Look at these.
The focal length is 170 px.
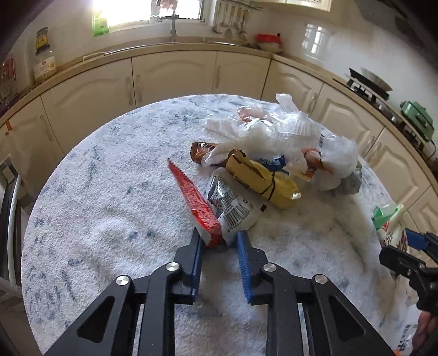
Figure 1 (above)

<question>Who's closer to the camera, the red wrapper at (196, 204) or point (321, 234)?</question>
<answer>The red wrapper at (196, 204), it seems.</answer>
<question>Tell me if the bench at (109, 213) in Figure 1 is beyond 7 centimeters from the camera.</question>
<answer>Yes.</answer>
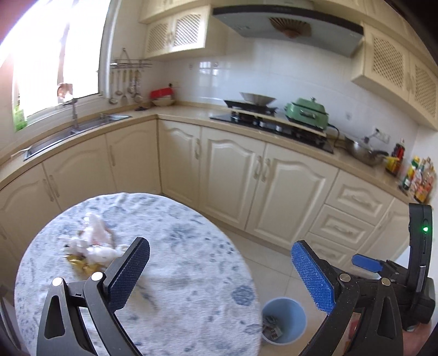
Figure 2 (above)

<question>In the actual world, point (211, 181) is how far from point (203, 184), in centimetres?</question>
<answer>Best guess: 7.0 centimeters.</answer>
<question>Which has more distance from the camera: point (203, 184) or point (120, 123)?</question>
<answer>Probably point (203, 184).</answer>
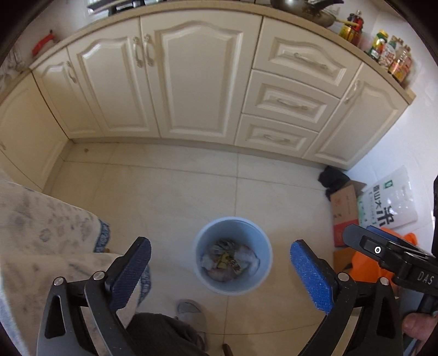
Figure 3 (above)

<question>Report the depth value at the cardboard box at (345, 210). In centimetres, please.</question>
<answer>Approximately 75.1 centimeters.</answer>
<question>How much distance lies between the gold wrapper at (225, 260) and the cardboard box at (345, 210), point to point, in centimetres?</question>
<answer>Close to 67.8 centimeters.</answer>
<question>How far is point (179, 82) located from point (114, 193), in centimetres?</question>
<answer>Roughly 59.9 centimeters.</answer>
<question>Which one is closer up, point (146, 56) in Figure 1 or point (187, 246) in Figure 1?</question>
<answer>Point (187, 246) in Figure 1 is closer.</answer>
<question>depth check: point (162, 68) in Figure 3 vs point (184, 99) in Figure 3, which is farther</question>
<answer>Point (184, 99) in Figure 3 is further away.</answer>
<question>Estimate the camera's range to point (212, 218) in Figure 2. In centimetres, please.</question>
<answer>Looks like 137.5 centimeters.</answer>
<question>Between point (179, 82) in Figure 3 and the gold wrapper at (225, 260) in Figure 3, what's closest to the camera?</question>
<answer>Should be point (179, 82) in Figure 3.</answer>
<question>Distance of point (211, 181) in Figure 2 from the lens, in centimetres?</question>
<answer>It's 120.0 centimeters away.</answer>
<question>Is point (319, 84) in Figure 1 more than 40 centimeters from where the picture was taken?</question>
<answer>Yes.</answer>
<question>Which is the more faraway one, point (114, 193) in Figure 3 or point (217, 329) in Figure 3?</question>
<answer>Point (114, 193) in Figure 3.</answer>
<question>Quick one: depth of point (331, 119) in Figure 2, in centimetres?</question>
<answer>Point (331, 119) in Figure 2 sits about 106.3 centimeters away.</answer>
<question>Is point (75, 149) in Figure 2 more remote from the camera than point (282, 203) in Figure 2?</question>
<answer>No.</answer>
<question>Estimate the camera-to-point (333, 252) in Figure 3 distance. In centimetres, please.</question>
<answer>74.3 centimeters from the camera.</answer>
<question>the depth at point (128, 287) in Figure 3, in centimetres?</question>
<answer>Maybe 7.3 centimeters.</answer>
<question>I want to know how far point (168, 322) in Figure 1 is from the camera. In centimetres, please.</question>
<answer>It's about 4.9 centimeters away.</answer>
